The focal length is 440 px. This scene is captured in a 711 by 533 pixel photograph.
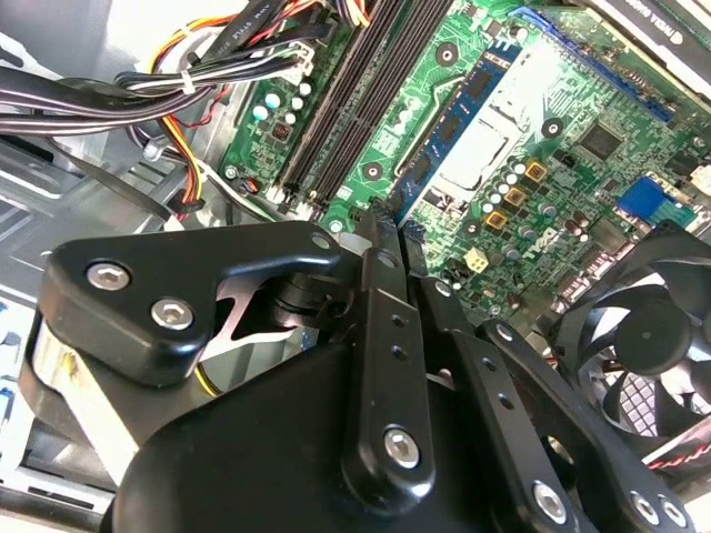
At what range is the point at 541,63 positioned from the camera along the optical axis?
231 mm

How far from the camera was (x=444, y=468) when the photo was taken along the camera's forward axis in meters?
0.07

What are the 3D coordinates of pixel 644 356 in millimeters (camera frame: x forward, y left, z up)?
(203, -135, -43)

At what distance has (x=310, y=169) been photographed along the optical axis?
258mm

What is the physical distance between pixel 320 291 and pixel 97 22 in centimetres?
23.2

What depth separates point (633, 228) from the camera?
0.27 metres

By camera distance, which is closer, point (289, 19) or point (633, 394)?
point (289, 19)

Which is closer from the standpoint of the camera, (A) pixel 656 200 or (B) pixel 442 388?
(B) pixel 442 388

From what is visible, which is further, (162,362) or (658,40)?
(658,40)

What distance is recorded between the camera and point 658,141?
253mm

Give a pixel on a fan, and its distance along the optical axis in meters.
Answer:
(644, 333), 0.207 meters

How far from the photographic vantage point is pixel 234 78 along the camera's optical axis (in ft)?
0.60

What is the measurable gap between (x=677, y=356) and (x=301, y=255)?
0.18 m

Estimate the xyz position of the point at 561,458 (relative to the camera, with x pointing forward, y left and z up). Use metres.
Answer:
(0.094, -0.045, -0.042)

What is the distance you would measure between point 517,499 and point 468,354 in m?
0.03

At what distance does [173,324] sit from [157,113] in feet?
0.48

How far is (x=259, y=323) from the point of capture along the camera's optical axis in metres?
0.11

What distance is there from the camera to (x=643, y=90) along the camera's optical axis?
209mm
